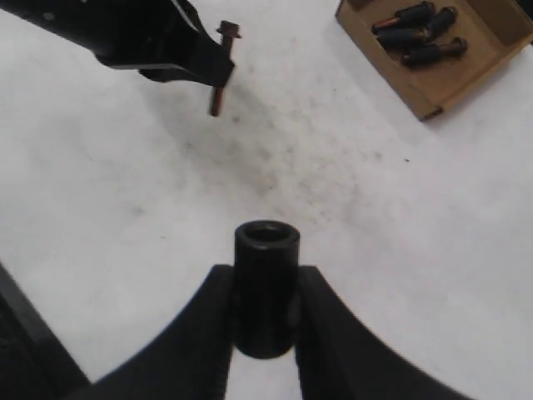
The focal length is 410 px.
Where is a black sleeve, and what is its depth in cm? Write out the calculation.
Pixel: (266, 254)
Edges: (265, 358), (266, 220)
Span in the image = √((266 - 265)² + (358 - 220)²) = 138 px
Actual span ≈ 3.7 cm
Depth = focal length × actual span / span in the image = 410 × 3.7 / 138 = 11.0 cm
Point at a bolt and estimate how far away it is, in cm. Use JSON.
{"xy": [217, 102], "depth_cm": 34.6}
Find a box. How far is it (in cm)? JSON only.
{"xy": [400, 79], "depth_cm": 42.8}
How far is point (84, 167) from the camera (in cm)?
39.6
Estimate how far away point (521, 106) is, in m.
0.466
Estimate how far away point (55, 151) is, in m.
0.396
